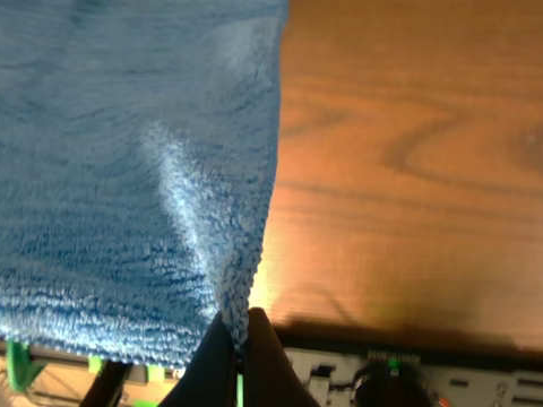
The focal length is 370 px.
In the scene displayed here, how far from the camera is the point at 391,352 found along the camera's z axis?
331mm

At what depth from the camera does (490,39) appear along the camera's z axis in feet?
0.875

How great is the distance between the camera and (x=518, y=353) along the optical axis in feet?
1.143

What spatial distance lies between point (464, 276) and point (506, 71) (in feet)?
0.538

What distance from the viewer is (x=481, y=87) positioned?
27.7cm

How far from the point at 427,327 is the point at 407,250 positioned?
0.080 metres

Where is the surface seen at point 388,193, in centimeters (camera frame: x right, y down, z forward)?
(9.3, -0.8, 30.6)

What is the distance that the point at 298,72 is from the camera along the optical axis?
0.278 meters

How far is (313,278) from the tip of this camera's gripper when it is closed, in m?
0.246

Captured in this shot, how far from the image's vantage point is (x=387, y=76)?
27.7 centimetres

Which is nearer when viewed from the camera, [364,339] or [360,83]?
[360,83]

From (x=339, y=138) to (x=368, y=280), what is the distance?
0.129 meters

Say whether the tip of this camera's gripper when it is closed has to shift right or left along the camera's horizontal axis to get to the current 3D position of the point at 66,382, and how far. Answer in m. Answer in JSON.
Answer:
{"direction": "left", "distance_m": 0.214}

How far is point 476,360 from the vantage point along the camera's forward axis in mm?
327

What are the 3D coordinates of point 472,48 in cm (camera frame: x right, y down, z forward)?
(14.0, -10.9, 26.9)

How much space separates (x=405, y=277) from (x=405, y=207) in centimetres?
6.4

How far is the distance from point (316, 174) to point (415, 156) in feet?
0.252

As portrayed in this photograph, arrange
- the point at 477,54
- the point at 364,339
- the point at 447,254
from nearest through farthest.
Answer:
the point at 477,54 → the point at 447,254 → the point at 364,339

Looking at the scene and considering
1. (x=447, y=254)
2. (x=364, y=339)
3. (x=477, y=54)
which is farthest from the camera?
(x=364, y=339)

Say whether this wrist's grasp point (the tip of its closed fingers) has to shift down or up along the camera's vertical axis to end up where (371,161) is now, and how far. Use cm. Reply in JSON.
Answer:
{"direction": "up", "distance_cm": 6.8}

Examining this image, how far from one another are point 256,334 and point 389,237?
0.260 metres

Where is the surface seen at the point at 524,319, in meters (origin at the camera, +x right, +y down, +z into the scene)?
(0.218, 0.101, 0.339)

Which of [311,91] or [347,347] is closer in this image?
[311,91]

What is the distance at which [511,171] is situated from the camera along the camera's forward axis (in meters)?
0.296

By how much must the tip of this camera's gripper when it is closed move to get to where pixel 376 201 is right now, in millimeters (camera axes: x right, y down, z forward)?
(94, -36, 214)

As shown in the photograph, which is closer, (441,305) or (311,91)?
(311,91)

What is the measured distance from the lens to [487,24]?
0.264 meters
